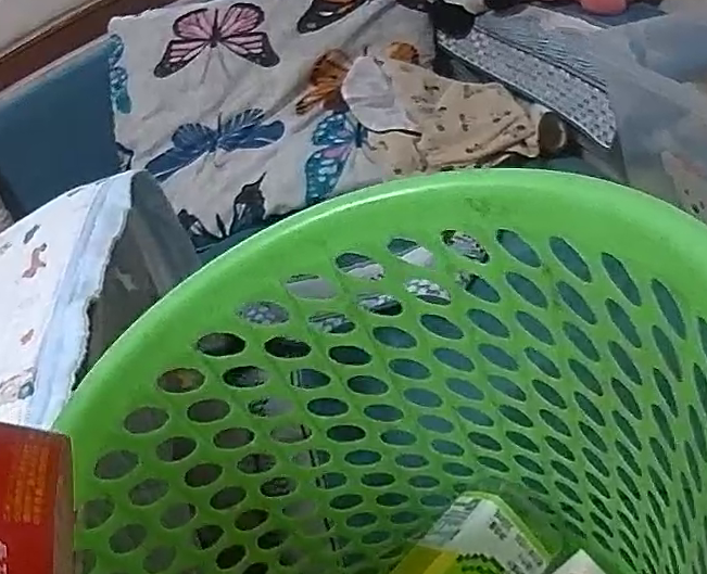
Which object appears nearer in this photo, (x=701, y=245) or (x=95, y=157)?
(x=701, y=245)

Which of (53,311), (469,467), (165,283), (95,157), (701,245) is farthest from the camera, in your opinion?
(95,157)

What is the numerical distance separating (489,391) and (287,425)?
98 mm

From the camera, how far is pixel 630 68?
0.575m

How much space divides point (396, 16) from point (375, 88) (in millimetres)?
196

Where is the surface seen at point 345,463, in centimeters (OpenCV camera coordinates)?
(-0.4, 9.0, 33.3)

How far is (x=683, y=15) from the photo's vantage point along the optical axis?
26.58 inches

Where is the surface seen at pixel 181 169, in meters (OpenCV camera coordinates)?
(-0.294, -0.210, 1.126)

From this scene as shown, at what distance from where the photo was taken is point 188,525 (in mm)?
281

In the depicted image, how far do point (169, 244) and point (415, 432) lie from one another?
33.9 cm

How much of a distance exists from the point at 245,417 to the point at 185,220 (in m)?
0.839

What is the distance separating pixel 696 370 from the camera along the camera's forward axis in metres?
0.195

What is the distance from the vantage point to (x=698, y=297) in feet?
0.595

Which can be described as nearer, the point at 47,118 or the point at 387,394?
the point at 387,394

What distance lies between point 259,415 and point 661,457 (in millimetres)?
180

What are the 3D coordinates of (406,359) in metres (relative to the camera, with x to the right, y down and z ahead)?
(0.025, 0.034, 0.312)

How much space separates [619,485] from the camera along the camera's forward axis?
11.38 inches

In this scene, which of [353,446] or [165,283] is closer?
[353,446]

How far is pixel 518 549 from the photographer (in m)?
0.308

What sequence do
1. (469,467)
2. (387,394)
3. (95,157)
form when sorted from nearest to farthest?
(387,394) < (469,467) < (95,157)

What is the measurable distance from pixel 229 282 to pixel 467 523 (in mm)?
162

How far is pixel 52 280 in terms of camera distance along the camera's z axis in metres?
0.441

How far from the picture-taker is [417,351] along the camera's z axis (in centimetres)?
30.8
